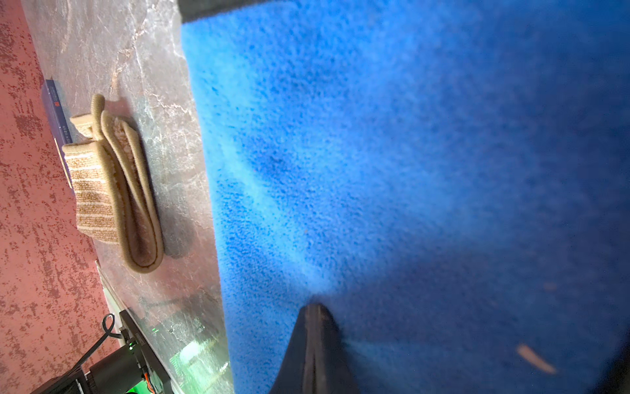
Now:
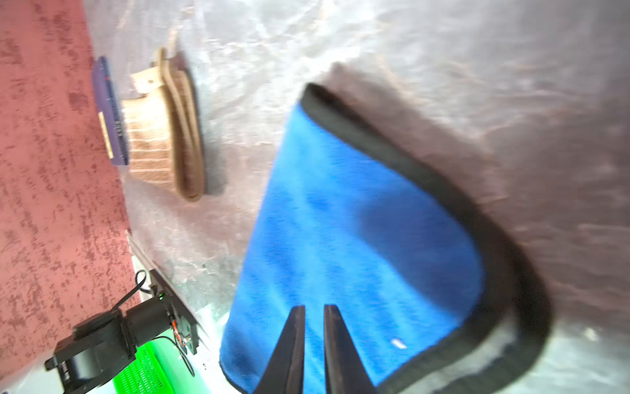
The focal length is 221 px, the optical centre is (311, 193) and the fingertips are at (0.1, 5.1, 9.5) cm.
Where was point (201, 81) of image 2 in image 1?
[148, 137]
